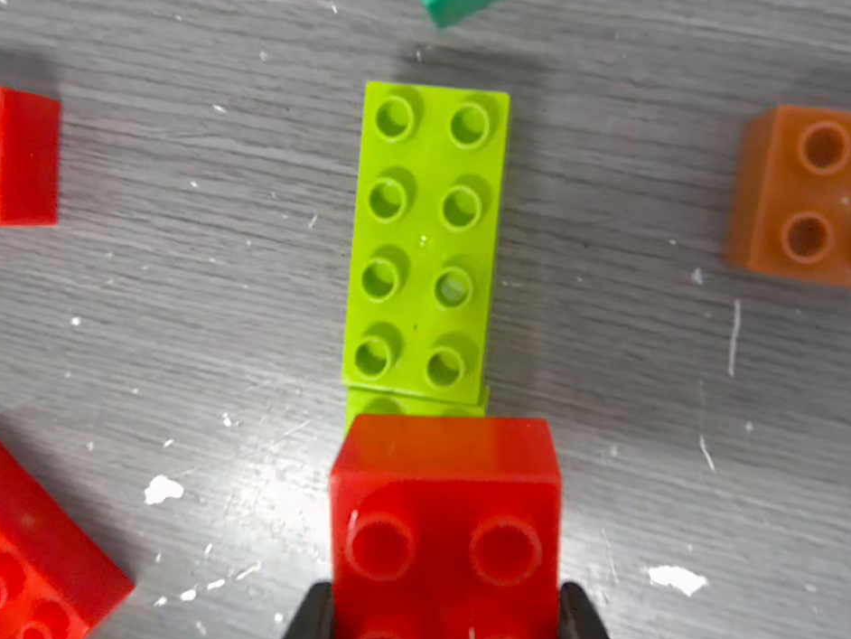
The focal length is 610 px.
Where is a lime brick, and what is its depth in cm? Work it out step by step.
Location: (420, 285)
Edges: (353, 237), (494, 250)
Apparent size = √((494 - 353)² + (250 - 237)²) = 142 px
Real size ≈ 3.1 cm
Depth = focal length · real size / apparent size = 610 · 3.1 / 142 = 13.3 cm
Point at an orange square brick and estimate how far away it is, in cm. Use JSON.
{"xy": [836, 175], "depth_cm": 12.0}
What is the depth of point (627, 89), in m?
0.14
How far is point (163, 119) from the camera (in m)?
0.16
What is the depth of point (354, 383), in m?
0.14
